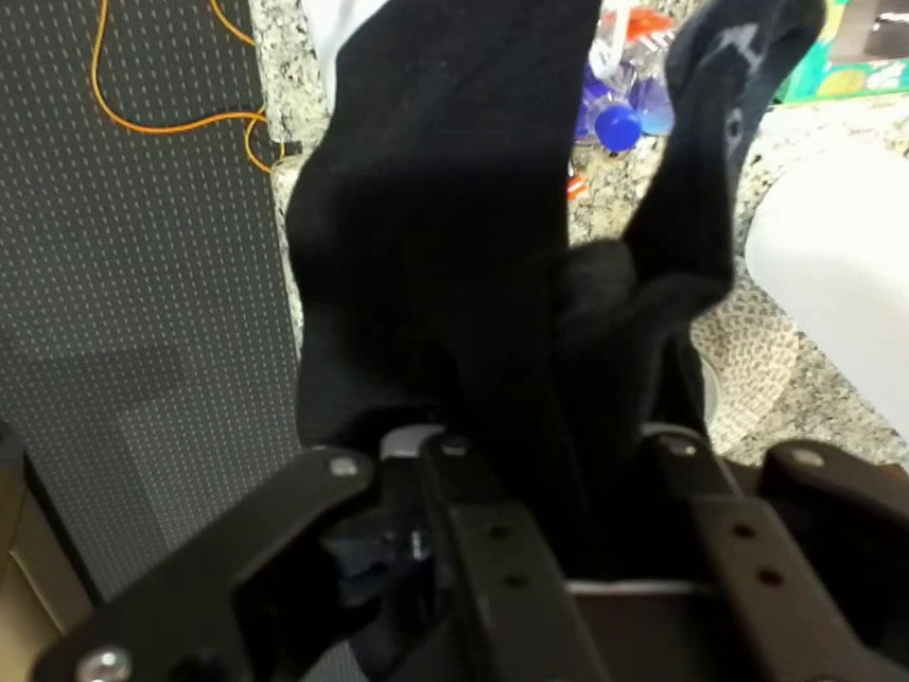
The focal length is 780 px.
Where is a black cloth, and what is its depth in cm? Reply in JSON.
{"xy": [501, 334], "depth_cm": 13.3}
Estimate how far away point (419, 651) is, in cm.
8.8
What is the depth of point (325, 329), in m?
0.15
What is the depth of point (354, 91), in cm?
14.9
